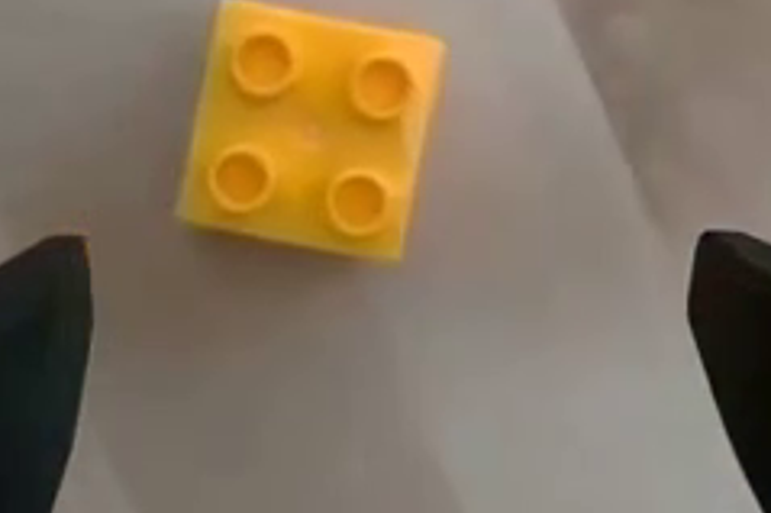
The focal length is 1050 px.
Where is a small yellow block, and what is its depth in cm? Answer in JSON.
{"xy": [314, 127], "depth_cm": 14.4}
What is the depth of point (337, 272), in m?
0.17
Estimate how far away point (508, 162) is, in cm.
16.5
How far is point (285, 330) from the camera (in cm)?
16.5
